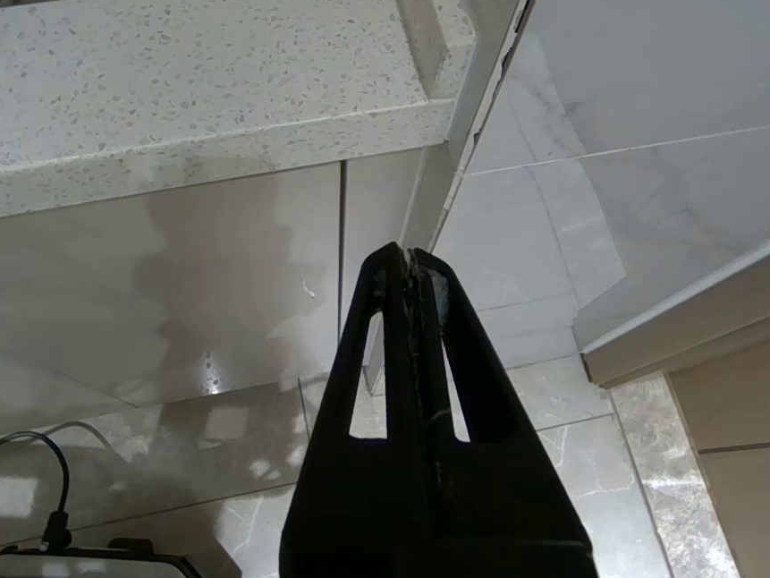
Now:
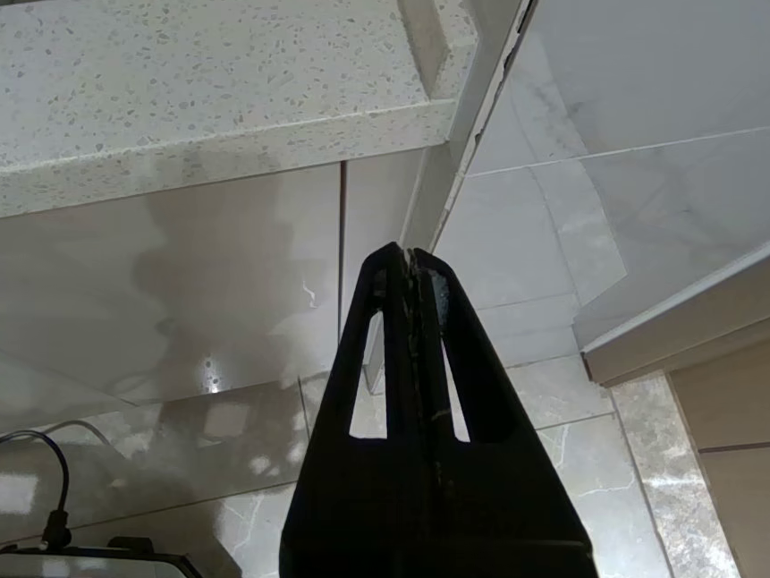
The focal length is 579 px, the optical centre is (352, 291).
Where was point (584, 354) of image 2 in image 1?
[583, 355]
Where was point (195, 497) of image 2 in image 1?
[195, 499]
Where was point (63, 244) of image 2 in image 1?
[65, 244]
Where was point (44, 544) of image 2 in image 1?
[44, 545]
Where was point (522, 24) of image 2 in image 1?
[520, 24]
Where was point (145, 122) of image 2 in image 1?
[147, 121]
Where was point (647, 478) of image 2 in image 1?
[646, 479]
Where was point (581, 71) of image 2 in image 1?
[578, 70]
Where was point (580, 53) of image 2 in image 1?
[577, 52]
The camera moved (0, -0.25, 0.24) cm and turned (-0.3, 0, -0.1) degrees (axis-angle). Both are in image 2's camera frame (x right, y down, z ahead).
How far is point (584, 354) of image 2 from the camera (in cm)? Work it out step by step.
Same point in image 1: (583, 355)
Lens distortion: small
Corrected for the turn = (583, 355) rotated by (0.3, 0, 0.1) degrees = (583, 352)
Disparity in y = 352 − 354 = -2 px, too small to triangulate
Estimated depth ≈ 96.7 cm
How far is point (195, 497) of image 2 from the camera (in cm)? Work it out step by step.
Same point in image 1: (195, 499)
Lens distortion: small
Corrected for the turn = (195, 499) rotated by (0.3, 0, 0.1) degrees = (195, 495)
Disparity in y = 495 − 497 = -2 px, too small to triangulate
Estimated depth ≈ 96.6 cm
